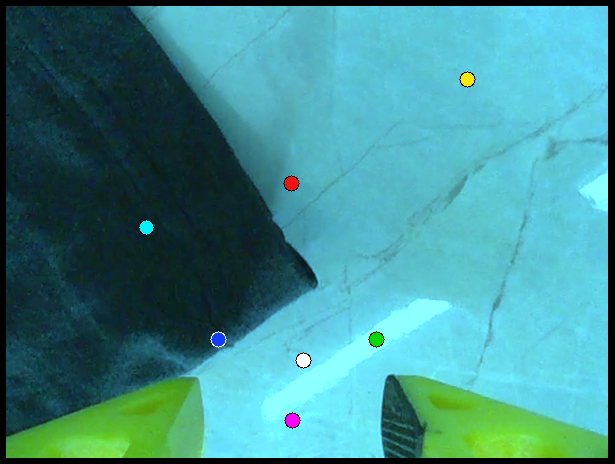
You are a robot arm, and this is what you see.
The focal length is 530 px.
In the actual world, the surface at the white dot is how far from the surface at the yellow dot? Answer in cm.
roughly 7.0 cm
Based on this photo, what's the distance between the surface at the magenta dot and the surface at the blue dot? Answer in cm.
roughly 3.1 cm
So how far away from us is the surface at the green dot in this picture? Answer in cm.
roughly 11.8 cm
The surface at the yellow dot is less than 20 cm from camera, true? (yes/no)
yes
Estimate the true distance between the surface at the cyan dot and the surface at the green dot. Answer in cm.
roughly 5.5 cm
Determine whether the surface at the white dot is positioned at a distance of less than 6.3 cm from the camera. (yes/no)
no
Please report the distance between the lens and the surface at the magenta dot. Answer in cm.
roughly 13.2 cm
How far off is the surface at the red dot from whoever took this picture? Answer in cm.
roughly 10.7 cm
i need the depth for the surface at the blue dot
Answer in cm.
roughly 11.7 cm
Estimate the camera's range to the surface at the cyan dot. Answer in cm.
roughly 11.1 cm
